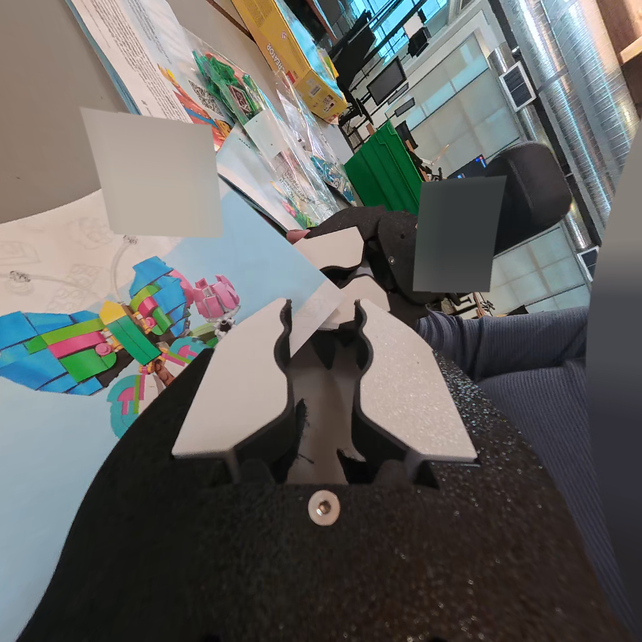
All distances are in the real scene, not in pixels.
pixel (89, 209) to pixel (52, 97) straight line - 7 cm
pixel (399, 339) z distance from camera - 10 cm
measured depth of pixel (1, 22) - 14 cm
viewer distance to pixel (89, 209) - 13 cm
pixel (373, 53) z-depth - 286 cm
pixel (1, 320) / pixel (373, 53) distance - 402 cm
